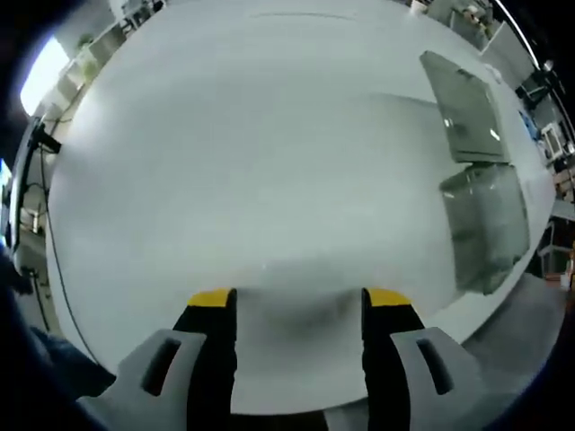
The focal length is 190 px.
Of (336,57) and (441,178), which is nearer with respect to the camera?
(441,178)

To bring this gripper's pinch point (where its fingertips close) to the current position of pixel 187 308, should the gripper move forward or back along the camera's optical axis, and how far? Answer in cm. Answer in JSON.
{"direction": "back", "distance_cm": 4.7}

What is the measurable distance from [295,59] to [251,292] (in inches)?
9.73

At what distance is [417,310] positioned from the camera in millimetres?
124

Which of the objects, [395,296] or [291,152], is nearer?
[395,296]

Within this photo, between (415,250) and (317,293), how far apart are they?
9.0 cm

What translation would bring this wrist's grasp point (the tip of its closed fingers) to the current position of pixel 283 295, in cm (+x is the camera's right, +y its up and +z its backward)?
(-0.5, -1.0, 0.0)

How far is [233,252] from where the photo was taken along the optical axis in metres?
0.130

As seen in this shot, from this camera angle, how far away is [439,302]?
0.125 metres

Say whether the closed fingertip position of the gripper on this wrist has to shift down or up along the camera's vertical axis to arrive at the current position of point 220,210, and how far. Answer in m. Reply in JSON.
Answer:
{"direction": "up", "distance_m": 0.050}

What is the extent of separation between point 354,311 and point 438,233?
0.344 ft

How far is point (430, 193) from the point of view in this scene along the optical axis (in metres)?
0.147

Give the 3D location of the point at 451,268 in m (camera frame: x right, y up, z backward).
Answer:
(0.153, -0.057, -0.132)

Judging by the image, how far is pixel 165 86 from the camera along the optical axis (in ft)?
0.543

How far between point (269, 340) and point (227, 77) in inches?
10.10

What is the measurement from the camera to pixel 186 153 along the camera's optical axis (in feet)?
0.476

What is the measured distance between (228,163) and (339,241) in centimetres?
10.4

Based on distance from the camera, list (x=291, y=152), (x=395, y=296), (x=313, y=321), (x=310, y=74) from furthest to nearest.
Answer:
(x=310, y=74)
(x=291, y=152)
(x=313, y=321)
(x=395, y=296)

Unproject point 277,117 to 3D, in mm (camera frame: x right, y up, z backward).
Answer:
(-15, 82, -156)

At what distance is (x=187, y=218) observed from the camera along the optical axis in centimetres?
13.3

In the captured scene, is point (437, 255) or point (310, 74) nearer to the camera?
point (437, 255)

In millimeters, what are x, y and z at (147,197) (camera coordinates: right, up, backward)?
(-132, 11, -135)

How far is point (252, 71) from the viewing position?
0.560 ft

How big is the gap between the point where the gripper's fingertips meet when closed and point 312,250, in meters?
0.027

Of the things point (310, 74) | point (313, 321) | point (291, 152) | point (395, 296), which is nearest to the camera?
point (395, 296)

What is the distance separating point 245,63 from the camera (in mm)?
175

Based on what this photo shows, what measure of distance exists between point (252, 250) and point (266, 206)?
3.3 cm
